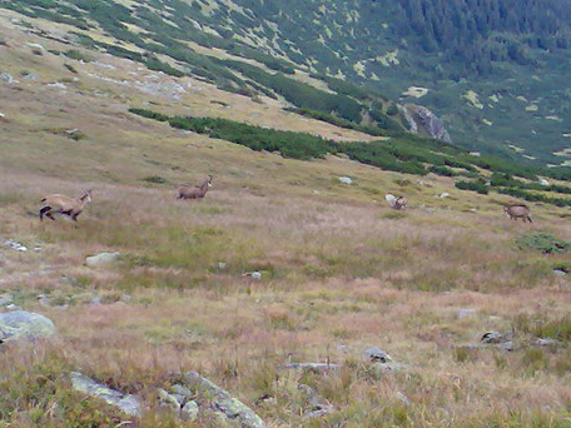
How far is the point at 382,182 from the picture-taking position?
1710 inches

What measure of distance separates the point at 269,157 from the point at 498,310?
32560 mm

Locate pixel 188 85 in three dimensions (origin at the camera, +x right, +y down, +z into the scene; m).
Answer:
(-9.12, -12.32, 66.77)

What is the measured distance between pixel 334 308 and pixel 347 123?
64918 mm

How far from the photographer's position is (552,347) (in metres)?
9.96

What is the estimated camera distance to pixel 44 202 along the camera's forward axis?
20833 millimetres

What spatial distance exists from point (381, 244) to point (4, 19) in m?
58.6

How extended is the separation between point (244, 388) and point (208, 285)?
7.29 metres

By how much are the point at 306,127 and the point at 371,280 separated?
48648 millimetres

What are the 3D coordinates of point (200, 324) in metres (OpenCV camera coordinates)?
(-1.33, 1.80, 11.09)

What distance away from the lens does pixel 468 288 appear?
15775 millimetres

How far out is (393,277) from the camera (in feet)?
54.4

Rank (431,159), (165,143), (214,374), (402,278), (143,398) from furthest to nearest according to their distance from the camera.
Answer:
1. (431,159)
2. (165,143)
3. (402,278)
4. (214,374)
5. (143,398)

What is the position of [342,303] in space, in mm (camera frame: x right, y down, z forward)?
(1182, 1823, 13562)

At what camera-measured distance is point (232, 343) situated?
9.79 metres

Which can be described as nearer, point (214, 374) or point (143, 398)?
point (143, 398)

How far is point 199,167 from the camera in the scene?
3770 cm

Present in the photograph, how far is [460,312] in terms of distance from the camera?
41.1ft

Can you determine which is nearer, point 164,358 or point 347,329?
point 164,358

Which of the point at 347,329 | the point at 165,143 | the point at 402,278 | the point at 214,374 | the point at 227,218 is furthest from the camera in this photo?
the point at 165,143

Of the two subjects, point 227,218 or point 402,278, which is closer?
point 402,278

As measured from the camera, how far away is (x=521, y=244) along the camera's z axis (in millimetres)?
21807

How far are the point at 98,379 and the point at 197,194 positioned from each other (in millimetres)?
20494
